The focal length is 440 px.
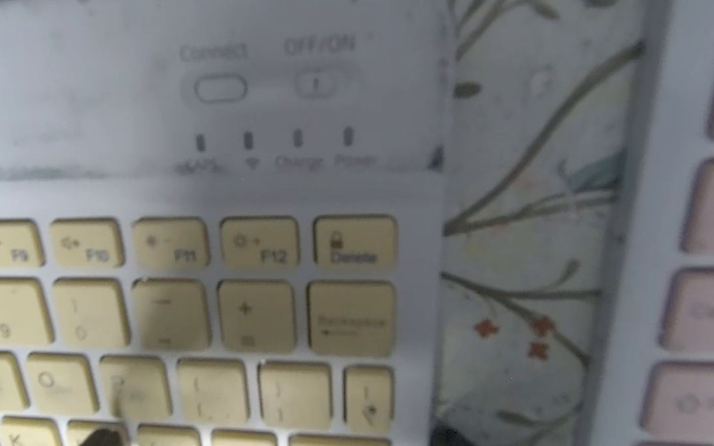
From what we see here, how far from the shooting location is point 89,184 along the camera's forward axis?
7.5 centimetres

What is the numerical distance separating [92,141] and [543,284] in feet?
0.27

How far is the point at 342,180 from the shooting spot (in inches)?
3.01

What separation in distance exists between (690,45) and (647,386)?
0.05 meters

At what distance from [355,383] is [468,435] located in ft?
0.09

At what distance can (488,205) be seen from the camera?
0.08 metres

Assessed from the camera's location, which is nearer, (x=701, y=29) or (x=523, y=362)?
(x=701, y=29)

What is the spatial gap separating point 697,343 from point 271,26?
0.09m

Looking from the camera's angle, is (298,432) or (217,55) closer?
(217,55)

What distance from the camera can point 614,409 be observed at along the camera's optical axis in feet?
0.30

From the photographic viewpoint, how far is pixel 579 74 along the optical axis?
2.88 inches

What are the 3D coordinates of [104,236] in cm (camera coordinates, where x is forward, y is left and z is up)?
(7.7, 4.8, -0.2)

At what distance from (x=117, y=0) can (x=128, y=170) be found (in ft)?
0.09

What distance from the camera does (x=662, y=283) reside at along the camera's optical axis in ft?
0.27

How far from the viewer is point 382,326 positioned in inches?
3.32

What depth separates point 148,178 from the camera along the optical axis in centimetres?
7.5

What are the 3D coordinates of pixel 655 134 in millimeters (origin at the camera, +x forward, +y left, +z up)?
(74, -43, 12)

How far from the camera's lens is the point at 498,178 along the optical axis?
7.8cm

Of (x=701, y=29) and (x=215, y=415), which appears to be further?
(x=215, y=415)

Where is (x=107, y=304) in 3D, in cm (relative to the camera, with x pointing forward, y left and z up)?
(8.1, 5.0, -1.5)
